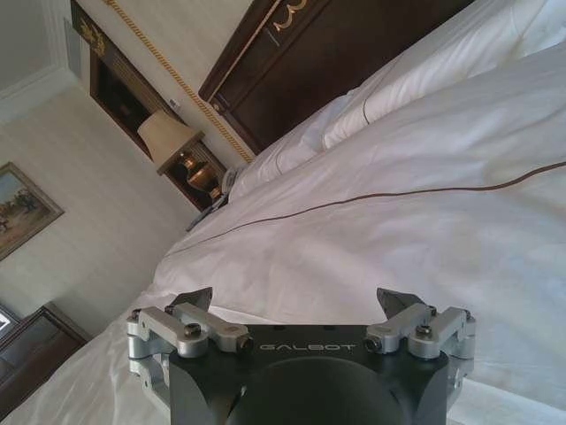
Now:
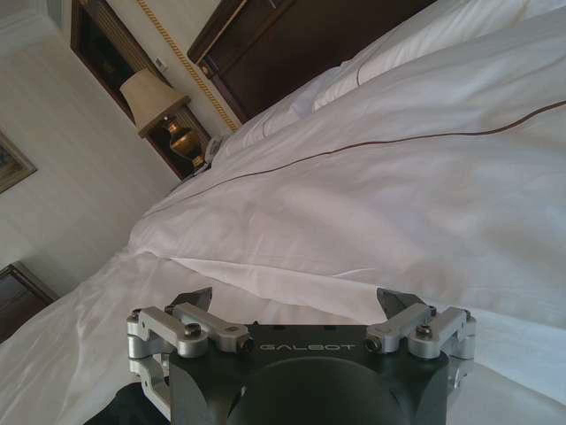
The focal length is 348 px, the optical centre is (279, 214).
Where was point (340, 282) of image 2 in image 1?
hidden
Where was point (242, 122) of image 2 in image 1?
[256, 153]
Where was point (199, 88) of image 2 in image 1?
[212, 124]
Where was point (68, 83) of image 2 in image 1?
[89, 128]
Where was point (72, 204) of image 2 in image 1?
[98, 243]
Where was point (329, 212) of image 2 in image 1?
[344, 271]
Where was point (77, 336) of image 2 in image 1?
[111, 385]
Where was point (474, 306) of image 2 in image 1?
[486, 382]
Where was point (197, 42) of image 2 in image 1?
[207, 82]
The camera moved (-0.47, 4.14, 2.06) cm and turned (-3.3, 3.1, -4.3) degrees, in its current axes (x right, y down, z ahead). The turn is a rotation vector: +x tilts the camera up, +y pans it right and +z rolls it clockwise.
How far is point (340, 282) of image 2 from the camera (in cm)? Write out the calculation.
Match in image 1: hidden, so can't triangulate
Depth ≈ 25.8 cm
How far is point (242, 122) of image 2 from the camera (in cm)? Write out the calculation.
Match in image 1: (256, 153)
Lens distortion: small
With the camera's turn undone = (256, 153) rotated by (3.3, -3.1, 4.3) degrees = (242, 129)
Shift in y = 129 - 122 = 7 px, too small to triangulate
Depth ≈ 206.7 cm
